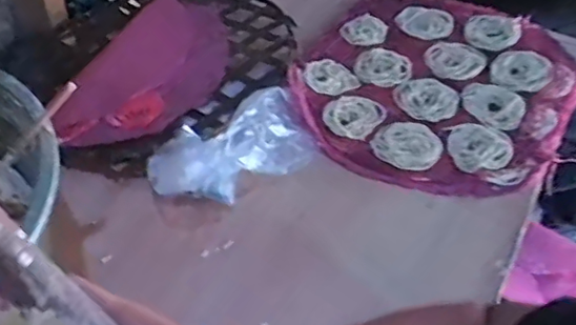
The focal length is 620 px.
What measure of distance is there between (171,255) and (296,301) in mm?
151

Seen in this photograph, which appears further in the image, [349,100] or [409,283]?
[349,100]

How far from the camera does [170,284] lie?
673mm

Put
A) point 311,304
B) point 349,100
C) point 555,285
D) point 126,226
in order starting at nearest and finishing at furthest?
point 311,304 < point 126,226 < point 349,100 < point 555,285

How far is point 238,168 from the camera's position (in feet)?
2.31

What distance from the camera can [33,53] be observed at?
3.252ft

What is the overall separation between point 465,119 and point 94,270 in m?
0.48

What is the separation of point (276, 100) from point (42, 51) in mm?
465

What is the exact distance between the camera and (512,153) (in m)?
0.76

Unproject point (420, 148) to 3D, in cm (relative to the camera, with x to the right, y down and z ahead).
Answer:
(15.8, -1.6, 76.5)

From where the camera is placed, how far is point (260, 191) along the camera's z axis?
717 mm

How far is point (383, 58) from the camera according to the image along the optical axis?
870 millimetres

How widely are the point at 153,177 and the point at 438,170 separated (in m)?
0.33

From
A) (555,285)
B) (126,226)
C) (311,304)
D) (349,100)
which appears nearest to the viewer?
(311,304)

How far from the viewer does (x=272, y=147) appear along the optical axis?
2.448ft

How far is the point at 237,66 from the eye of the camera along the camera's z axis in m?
0.86

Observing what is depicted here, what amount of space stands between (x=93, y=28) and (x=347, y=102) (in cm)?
48.0

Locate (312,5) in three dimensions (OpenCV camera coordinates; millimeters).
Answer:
(42, -274, 1096)

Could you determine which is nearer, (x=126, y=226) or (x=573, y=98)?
(x=126, y=226)

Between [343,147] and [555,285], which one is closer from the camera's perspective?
[343,147]

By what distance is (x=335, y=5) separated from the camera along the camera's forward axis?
1.07 metres

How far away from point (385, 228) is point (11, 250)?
0.48 meters

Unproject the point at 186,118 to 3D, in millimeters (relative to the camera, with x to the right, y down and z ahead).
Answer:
(-128, -56, 775)
